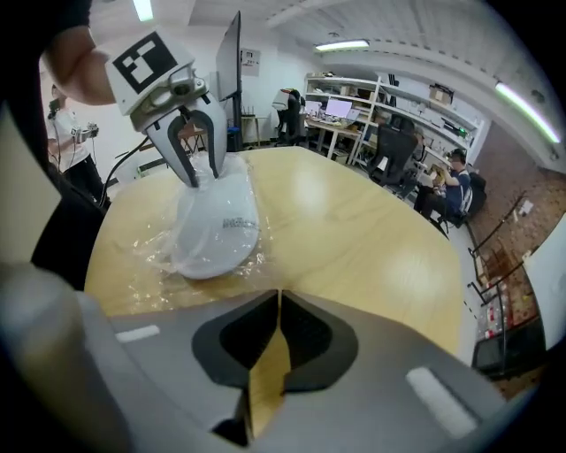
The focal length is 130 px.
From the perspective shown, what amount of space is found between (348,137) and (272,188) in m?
3.447

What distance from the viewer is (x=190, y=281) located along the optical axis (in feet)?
0.353

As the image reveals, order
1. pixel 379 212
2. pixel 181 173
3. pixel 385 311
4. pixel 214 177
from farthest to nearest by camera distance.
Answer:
1. pixel 379 212
2. pixel 214 177
3. pixel 181 173
4. pixel 385 311

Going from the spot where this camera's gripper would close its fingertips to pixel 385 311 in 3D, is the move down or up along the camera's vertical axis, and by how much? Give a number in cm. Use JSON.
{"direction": "down", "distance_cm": 3.8}

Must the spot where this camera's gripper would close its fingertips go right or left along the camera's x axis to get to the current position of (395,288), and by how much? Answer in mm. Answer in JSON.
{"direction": "right", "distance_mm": 141}

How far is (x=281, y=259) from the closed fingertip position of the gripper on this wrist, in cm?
3.7

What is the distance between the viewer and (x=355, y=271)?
0.137 meters

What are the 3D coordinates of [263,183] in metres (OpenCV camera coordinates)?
(-0.037, -0.079, 0.252)

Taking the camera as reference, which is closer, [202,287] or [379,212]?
[202,287]

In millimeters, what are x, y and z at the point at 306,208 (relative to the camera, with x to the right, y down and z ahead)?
(38, -25, 208)

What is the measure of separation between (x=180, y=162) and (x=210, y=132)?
0.053 m

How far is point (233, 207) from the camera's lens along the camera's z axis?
0.164 m

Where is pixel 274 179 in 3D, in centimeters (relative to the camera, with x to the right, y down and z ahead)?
(-1.6, -9.3, 26.9)

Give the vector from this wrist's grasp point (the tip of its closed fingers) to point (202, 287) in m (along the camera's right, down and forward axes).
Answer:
(-0.067, 0.006, 0.000)

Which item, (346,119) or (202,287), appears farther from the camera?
(346,119)

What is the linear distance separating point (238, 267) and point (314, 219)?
12.2 cm

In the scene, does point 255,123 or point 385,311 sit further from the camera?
point 255,123

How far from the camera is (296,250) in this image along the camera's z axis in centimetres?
15.0

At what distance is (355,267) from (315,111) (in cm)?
336.0

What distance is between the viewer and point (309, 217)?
19.4cm

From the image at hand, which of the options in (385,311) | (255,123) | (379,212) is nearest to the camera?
(385,311)

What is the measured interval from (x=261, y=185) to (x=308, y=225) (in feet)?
0.407

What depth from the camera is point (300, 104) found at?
1.600 m

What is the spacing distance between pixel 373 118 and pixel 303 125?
1624 millimetres

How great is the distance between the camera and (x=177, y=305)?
89mm

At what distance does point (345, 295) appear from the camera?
116mm

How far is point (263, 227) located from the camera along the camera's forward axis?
0.559ft
